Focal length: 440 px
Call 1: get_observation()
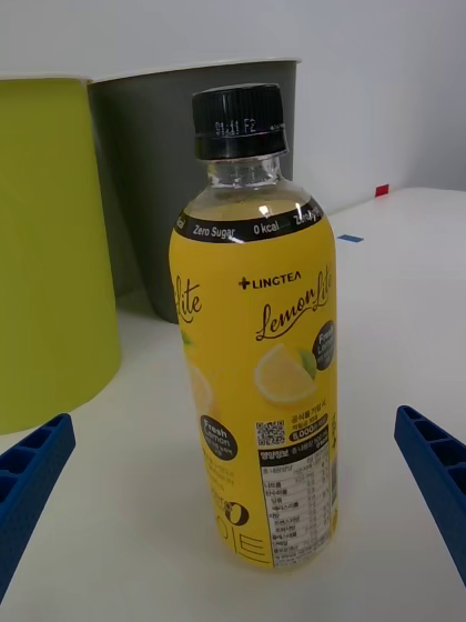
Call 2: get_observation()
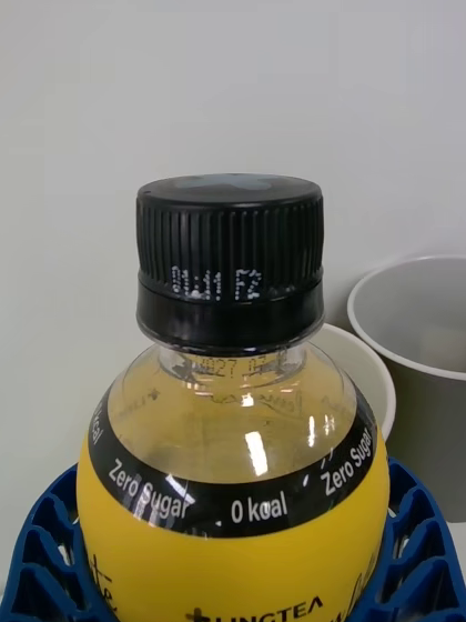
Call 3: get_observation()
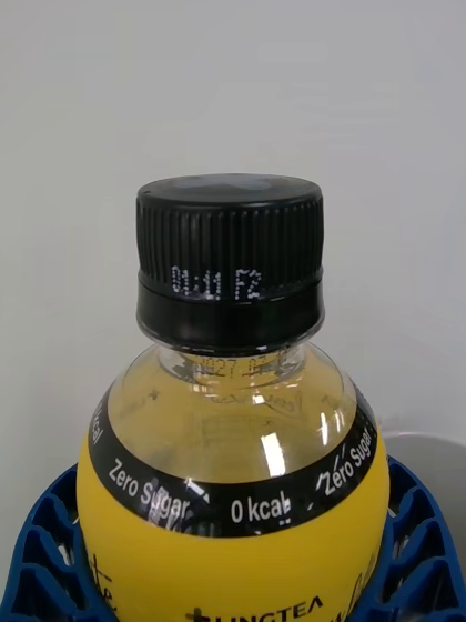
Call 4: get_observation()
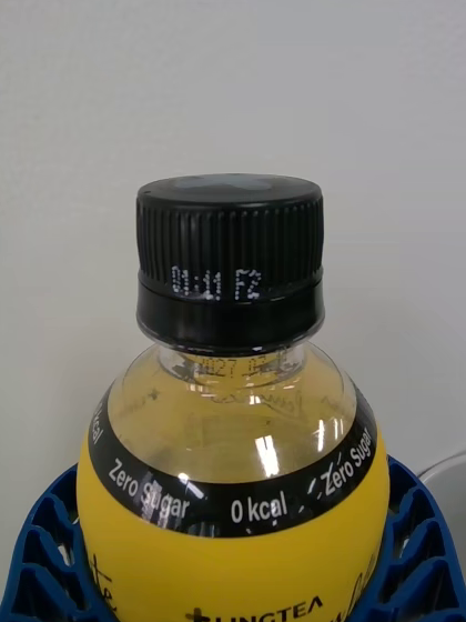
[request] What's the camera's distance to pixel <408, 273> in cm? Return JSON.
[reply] {"estimate_cm": 24.4}
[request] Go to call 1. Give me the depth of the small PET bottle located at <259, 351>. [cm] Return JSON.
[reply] {"estimate_cm": 15.2}
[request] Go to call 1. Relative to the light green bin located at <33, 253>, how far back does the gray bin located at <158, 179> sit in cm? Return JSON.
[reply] {"estimate_cm": 8.7}
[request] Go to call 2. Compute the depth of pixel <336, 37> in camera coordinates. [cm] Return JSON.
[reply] {"estimate_cm": 36.8}
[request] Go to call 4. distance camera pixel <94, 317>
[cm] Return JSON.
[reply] {"estimate_cm": 18.9}
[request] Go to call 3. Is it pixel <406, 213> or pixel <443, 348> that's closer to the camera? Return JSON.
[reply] {"estimate": "pixel <406, 213>"}
